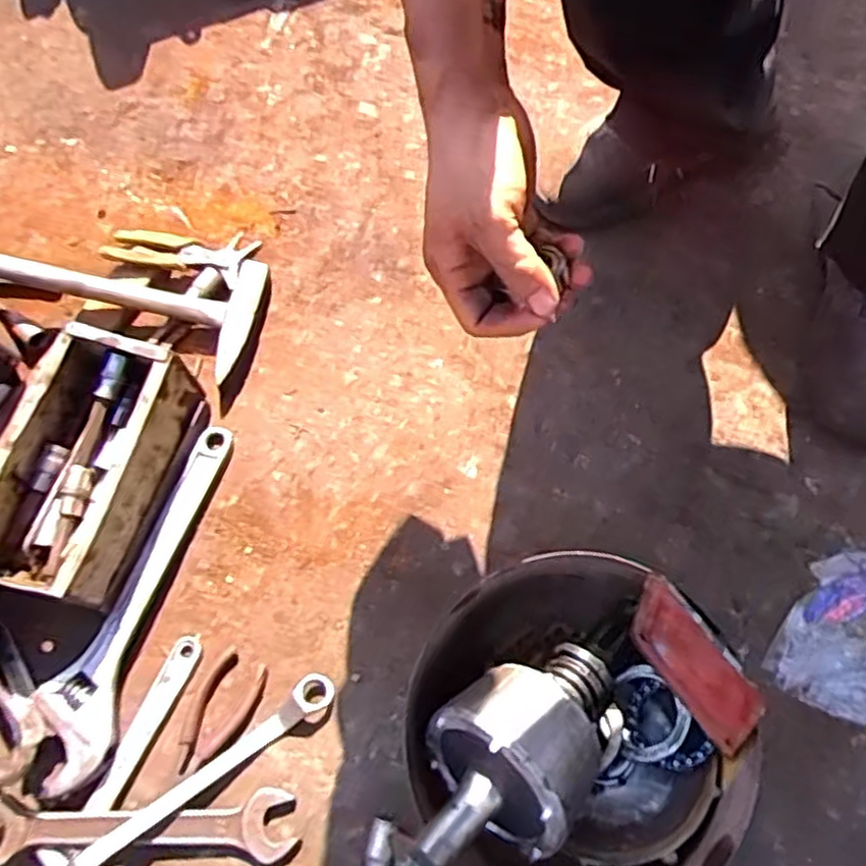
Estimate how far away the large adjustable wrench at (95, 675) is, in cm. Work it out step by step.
Opposite edges: (203, 430), (57, 802)
Real size parallel to the image plane ≈ 32.1 cm
Apparent size = √((203 - 57)² + (802 - 430)²) = 400 px
Focal length ≈ 730 px
Distance = focal length · real size / apparent size = 730 · 32.1 / 400 = 58.6 cm
